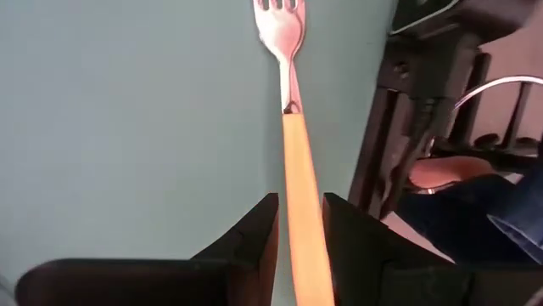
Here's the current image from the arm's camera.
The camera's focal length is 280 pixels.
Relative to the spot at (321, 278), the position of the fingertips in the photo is higher.
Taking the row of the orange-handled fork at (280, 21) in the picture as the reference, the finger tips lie below it.
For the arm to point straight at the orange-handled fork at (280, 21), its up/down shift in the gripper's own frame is 71 millimetres up.
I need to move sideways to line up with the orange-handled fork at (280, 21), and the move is 7 millimetres to the left.
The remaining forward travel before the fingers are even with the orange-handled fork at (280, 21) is 47 millimetres.
